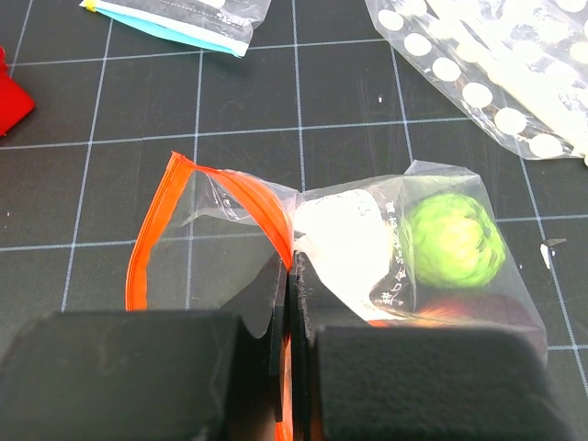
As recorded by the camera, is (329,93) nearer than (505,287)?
No

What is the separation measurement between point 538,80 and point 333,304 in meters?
0.377

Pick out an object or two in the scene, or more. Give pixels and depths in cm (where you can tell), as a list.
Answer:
- clear zip-top bag (367, 248)
- orange-red zipper (265, 208): 13.2 cm

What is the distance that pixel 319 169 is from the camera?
342 millimetres

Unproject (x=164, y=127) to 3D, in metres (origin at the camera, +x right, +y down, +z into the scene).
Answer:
(-0.133, -0.094, 0.364)

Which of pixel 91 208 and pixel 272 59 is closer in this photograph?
pixel 91 208

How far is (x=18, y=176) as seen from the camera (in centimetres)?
35.1

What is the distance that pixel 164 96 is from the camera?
0.377 metres

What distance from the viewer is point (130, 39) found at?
40.5 centimetres

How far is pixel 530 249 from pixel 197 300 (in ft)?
0.957

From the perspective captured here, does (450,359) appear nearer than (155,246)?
Yes

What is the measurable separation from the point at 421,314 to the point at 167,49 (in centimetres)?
37.8

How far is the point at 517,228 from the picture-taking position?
0.316 m

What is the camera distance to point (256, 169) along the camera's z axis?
13.56 inches

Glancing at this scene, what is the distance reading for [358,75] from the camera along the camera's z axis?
1.236 feet

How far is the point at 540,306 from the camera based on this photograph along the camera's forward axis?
0.294 meters

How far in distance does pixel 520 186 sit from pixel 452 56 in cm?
15.4

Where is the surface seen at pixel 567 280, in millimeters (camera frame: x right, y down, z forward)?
(229, 51, 300)
